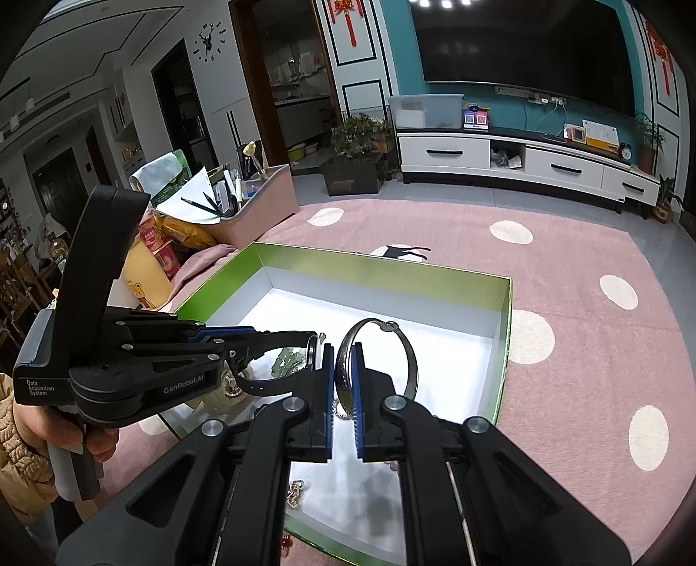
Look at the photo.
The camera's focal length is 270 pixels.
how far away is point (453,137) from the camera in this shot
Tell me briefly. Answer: 1371 mm or so.
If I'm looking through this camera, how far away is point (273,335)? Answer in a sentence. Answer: I'd estimate 206 mm.
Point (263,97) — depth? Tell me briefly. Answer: 2098 mm from the camera.
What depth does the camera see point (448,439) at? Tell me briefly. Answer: 64 mm from the camera.
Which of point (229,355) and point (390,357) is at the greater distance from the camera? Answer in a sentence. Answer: Point (390,357) is deeper.
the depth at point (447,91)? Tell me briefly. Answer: Maybe 1413 mm.
